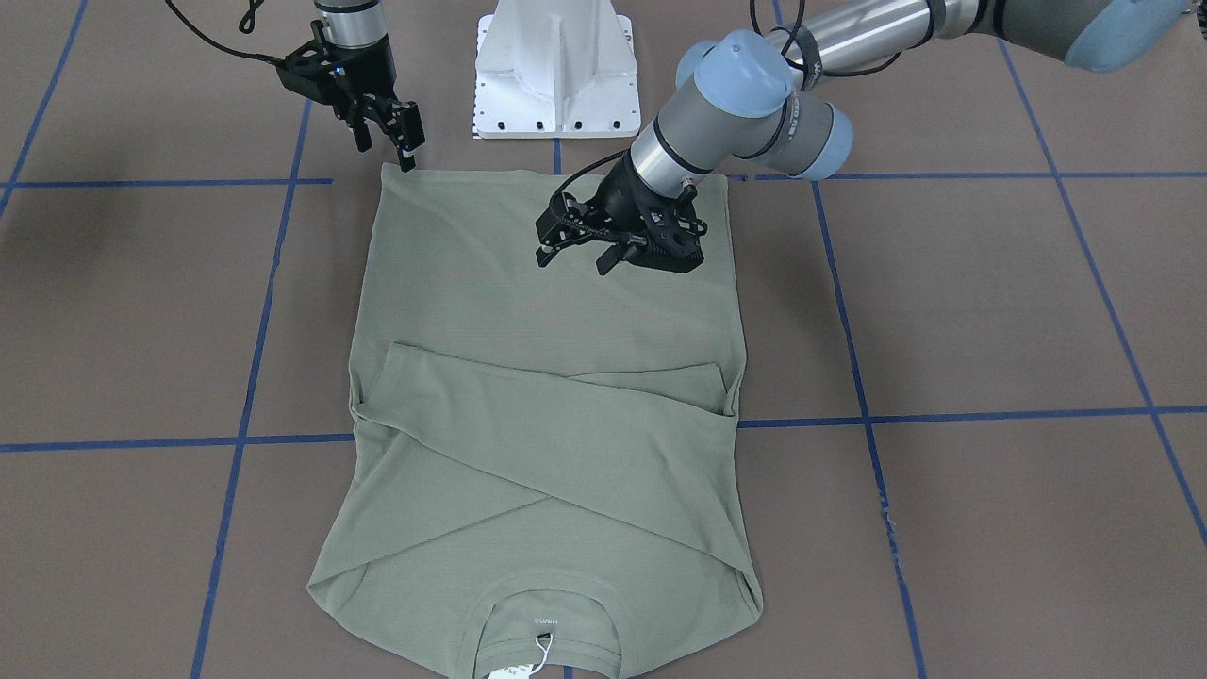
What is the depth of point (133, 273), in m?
0.899
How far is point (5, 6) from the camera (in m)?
1.076
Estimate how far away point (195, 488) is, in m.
0.785
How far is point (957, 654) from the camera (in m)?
0.749
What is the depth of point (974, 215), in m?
1.011
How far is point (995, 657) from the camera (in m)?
0.748
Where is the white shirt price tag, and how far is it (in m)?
(516, 670), 0.715 m
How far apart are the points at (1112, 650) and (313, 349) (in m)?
1.041
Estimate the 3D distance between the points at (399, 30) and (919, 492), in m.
1.086
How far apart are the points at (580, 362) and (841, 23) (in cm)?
50.6
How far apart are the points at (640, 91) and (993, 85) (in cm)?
61.7
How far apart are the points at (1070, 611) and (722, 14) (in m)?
1.050
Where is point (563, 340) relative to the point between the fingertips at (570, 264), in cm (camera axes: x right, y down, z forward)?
-1.5, 9.1, 10.4
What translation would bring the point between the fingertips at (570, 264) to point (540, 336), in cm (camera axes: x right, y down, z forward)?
-4.5, 8.5, 10.3
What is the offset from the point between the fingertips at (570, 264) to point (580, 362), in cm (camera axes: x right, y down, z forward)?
0.9, 12.0, 9.4
